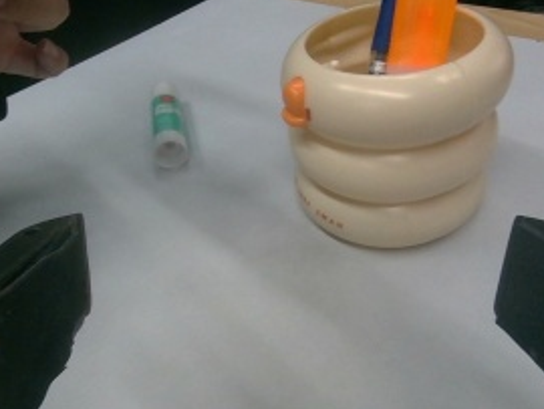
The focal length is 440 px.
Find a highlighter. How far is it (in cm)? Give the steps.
Pixel: (424, 17)
Edge pixels: (392, 24), (450, 33)
Span in pixels = sqrt((450 - 392)**2 + (33 - 24)**2) = 59 px
Actual span ~ 2.7 cm
Distance from the camera = focal length * actual span / span in pixels = 440 * 2.7 / 59 = 20.1 cm
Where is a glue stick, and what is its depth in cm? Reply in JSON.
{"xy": [168, 123], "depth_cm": 32.7}
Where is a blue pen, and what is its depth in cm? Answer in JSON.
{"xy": [381, 29], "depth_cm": 21.9}
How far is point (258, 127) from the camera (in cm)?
34.3
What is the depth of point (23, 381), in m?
0.06
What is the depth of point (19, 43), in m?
0.23
